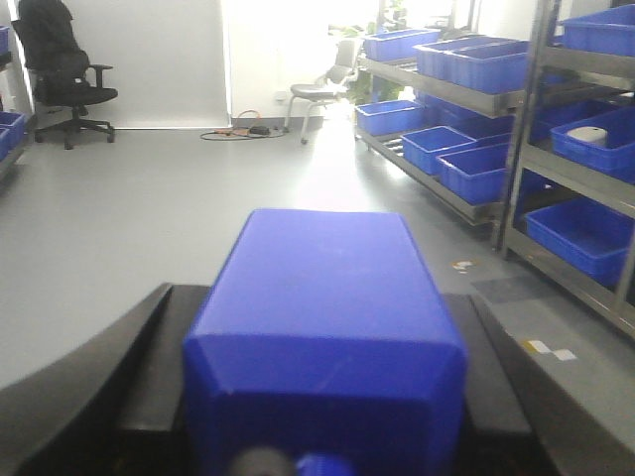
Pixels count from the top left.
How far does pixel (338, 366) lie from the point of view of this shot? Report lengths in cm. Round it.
Roughly 7 centimetres.

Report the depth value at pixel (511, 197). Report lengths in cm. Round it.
228 centimetres or so.

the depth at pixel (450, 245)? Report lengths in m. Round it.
Roughly 2.45 metres from the viewpoint.

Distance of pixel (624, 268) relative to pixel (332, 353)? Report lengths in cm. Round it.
That's roughly 209 centimetres.

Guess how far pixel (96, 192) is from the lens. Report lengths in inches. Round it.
About 120 inches.

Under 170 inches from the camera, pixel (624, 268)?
Yes

